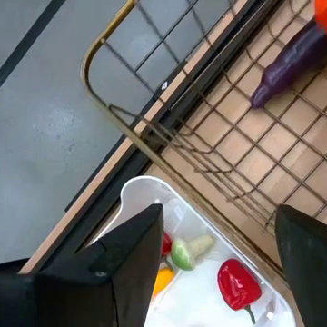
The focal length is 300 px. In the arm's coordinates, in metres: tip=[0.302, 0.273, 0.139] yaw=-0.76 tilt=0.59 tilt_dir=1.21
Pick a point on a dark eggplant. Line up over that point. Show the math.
Dark eggplant: at (292, 59)
Going straight down, the gripper lands at: (248, 220)
Offset right in the image ≈ 0.039 m
Offset up in the image ≈ 0.123 m
Image right, in the arm's axes = (cos(yaw), sin(yaw)) = (cos(-0.76), sin(-0.76)) = (0.725, -0.689)
Image up, in the arm's axes = (-sin(yaw), cos(yaw)) = (0.689, 0.725)
Move = offset right × image right + offset up × image up = 0.039 × (0.725, -0.689) + 0.123 × (0.689, 0.725) = (0.113, 0.062) m
Target = tip + move = (0.302, 0.273) + (0.113, 0.062) = (0.415, 0.335) m
Distance to move = √(0.113² + 0.062²) = 0.129 m
Lined up before moving (within 0.02 m)? 0.129 ≥ 0.02, so no
